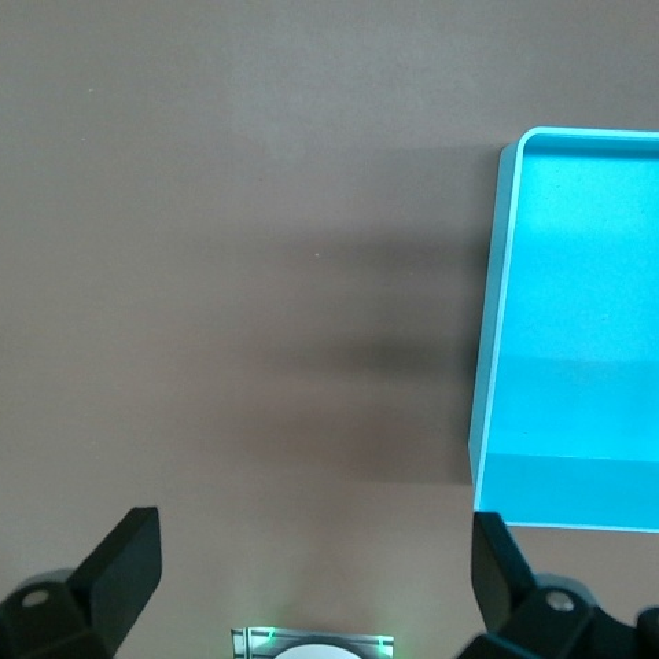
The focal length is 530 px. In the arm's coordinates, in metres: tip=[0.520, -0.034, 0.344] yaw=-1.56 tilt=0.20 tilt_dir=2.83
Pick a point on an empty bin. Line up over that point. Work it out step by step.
Empty bin: at (497, 342)
Where the gripper would land: (363, 285)
Offset right in the image ≈ 0.105 m
Offset up in the image ≈ -0.022 m
Image right, in the arm's axes = (cos(yaw), sin(yaw)) = (cos(-1.56), sin(-1.56)) = (0.011, -1.000)
Image up, in the arm's axes = (-sin(yaw), cos(yaw)) = (1.000, 0.011)
Move = offset right × image right + offset up × image up = 0.105 × (0.011, -1.000) + (-0.022) × (1.000, 0.011) = (-0.021, -0.105) m
Target = tip + move = (0.520, -0.034) + (-0.021, -0.105) = (0.499, -0.139) m
Distance to move = √((-0.021)² + (-0.105)²) = 0.107 m
Lined up already (within 0.02 m)? 0.107 ≥ 0.02, so no
